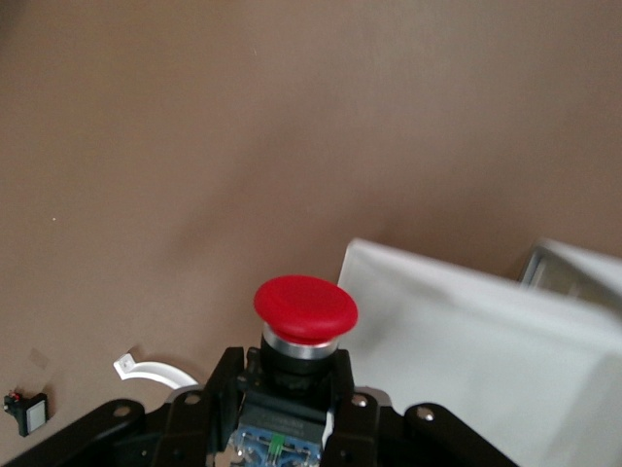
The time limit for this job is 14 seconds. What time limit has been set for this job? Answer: 14 seconds
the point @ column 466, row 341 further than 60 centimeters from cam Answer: No
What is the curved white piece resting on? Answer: The brown surface
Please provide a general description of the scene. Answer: The photo shows a plain brown surface viewed from above, with black gripper parts along the lower edge and a round red button top between them. A white, smooth-sided object occupies the lower right, with a partly visible item behind it. A curved white piece and a small dark component lie towards the lower left.
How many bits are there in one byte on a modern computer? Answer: Eight bits
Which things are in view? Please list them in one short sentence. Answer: In view are a red push button, black gripper parts, a white tray-like object, a curved white piece and a small black component.
